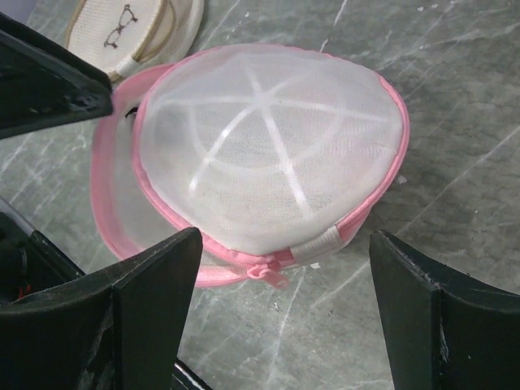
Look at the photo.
Query: Planning a pinch grasp: is the laundry bag near (250, 148) narrower than the 7 cm finger gap?
Result: no
Query: Estimate how far from the lens the laundry bag near (250, 148) is. Give it in centimeters. Leave out the unit.
Result: 18.1
